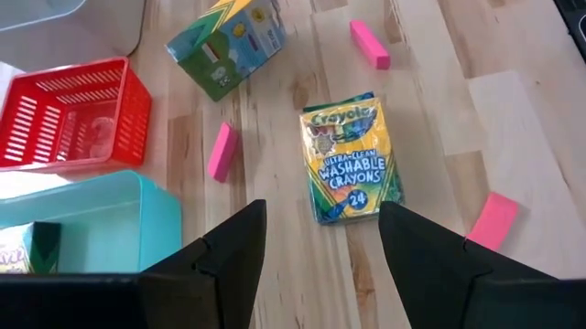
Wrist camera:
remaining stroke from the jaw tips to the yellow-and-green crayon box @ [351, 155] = 14 cm.
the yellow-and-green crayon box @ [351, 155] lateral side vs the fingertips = Right.
